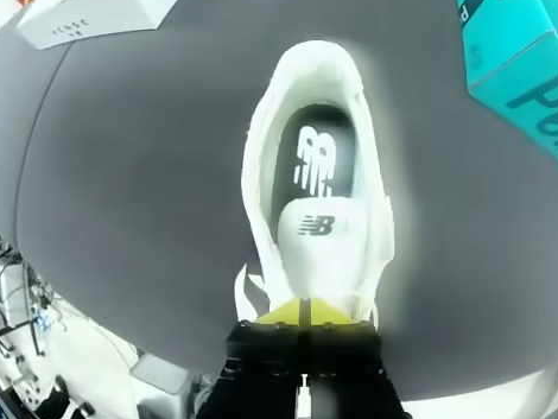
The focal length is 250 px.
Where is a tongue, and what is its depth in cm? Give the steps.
Position in the image: (321, 229)
Opposite edges: (279, 245), (362, 258)
Apparent size = √((362 - 279)² + (258 - 245)²) = 84 px
Real size ≈ 4.6 cm
Distance from the camera = focal length · real size / apparent size = 250 · 4.6 / 84 = 13.7 cm
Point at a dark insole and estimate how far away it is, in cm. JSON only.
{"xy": [318, 144], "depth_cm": 17.0}
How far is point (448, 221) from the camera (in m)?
0.234
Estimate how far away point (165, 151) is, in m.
0.215
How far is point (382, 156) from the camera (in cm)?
23.2
